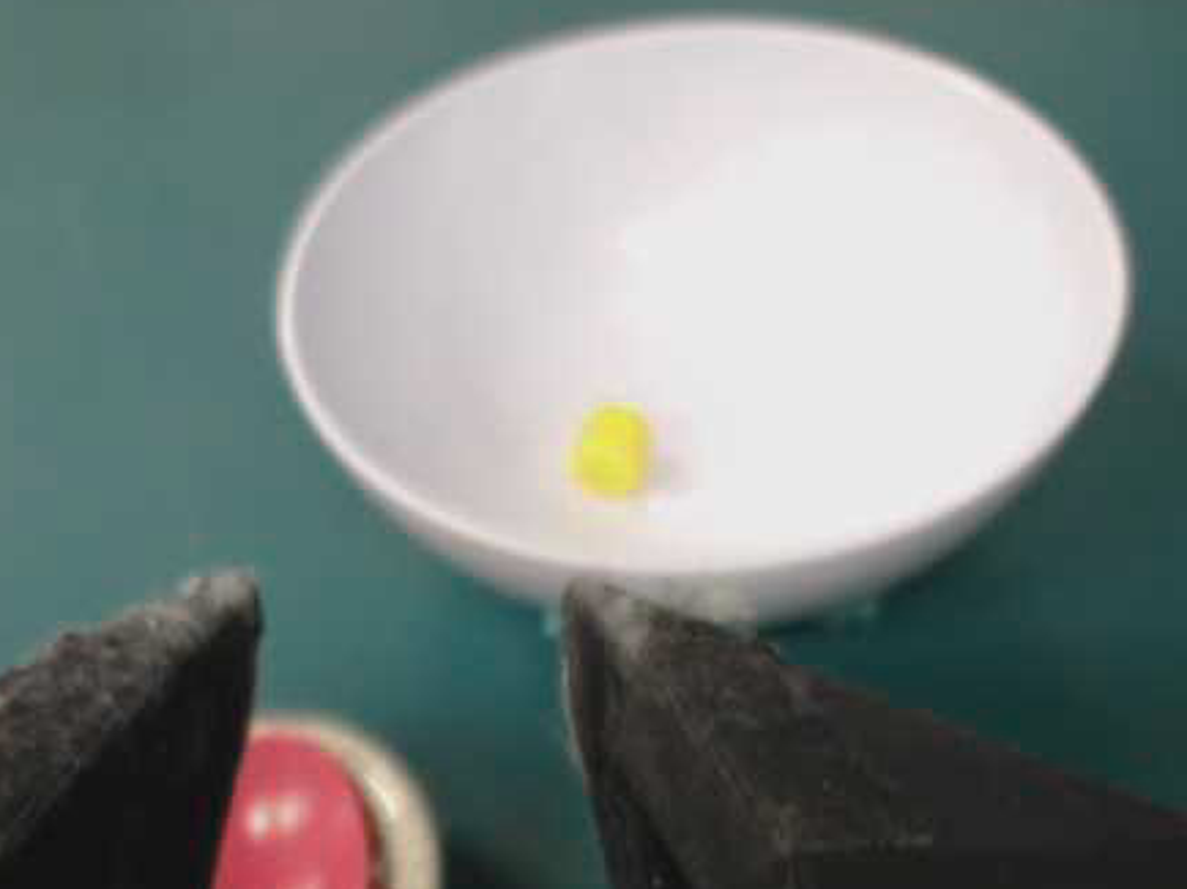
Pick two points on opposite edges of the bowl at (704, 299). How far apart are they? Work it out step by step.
True span ≈ 15.2 cm
Edges: (280, 270), (1115, 358)
Span in the image = sqrt((1115 - 280)^2 + (358 - 270)^2) = 840 px
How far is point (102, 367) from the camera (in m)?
0.429
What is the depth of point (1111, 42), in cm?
47.4
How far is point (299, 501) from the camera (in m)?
0.392
